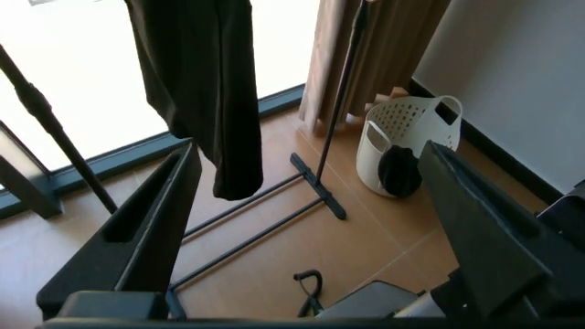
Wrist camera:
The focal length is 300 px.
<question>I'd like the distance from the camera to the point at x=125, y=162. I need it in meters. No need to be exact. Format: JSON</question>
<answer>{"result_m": 1.3}</answer>
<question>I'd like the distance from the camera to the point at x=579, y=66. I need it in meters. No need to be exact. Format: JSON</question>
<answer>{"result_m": 1.2}</answer>
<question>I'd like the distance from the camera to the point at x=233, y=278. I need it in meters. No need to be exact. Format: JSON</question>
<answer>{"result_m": 1.0}</answer>
